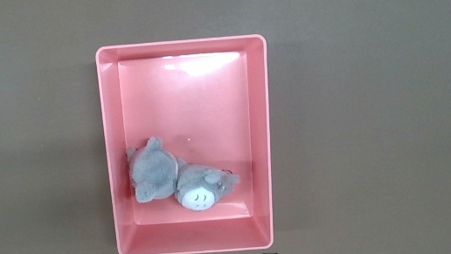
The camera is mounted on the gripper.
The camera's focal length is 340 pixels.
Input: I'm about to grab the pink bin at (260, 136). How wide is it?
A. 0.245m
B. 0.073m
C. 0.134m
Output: A. 0.245m
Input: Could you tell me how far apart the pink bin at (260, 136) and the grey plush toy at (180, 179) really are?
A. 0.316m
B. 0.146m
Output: B. 0.146m
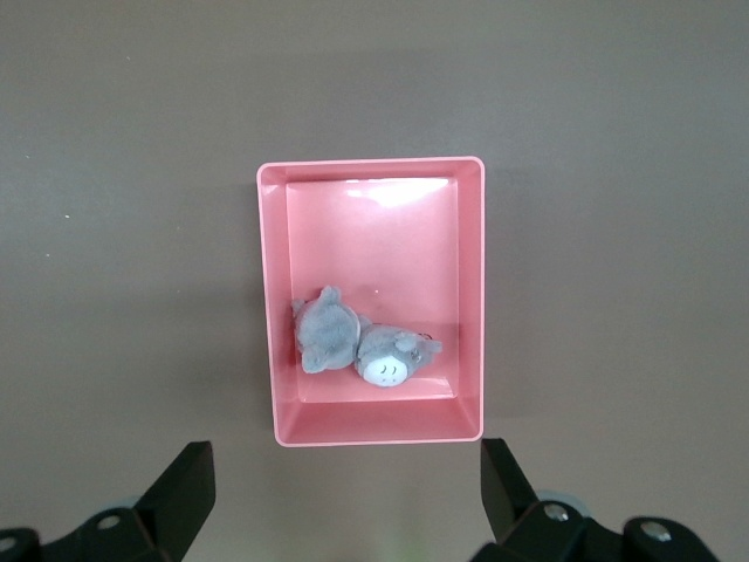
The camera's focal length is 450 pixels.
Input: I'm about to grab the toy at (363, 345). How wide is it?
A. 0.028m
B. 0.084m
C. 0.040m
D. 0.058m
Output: B. 0.084m
